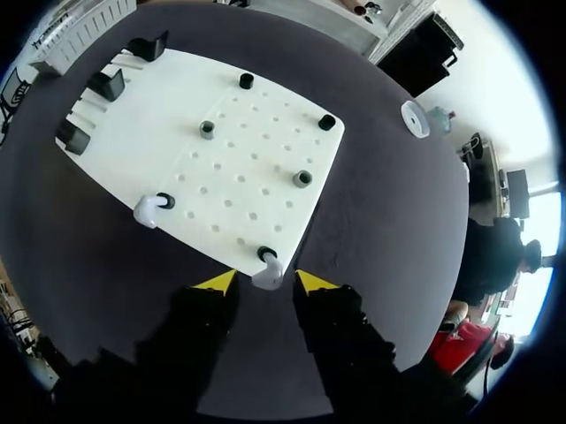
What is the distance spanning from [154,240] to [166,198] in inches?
1.46

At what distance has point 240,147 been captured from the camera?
0.137 metres

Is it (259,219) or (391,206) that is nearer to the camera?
(259,219)

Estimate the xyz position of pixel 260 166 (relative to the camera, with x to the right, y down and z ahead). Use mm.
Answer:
(-9, -30, 139)

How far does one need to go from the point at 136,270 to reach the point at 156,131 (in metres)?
0.114

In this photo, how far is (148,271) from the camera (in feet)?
0.380

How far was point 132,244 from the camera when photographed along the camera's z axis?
11.5 centimetres

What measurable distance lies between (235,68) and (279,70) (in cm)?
4.7

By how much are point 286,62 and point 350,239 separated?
20.1 centimetres

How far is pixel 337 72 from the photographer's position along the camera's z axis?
180 mm

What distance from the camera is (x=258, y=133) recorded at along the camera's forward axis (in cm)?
14.1

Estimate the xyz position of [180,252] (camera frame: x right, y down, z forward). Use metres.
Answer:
(-0.067, 0.034, 0.124)

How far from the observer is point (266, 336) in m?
0.131

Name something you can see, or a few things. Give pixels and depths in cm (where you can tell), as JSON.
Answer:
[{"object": "white board", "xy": [240, 158], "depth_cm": 13.6}, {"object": "small white earbud", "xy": [268, 275]}, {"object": "dark peg", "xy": [265, 253], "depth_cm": 12.1}]

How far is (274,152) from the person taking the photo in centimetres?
14.3

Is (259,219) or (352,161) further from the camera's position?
(352,161)

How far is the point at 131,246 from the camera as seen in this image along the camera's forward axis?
0.115m

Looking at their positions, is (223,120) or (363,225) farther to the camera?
(363,225)
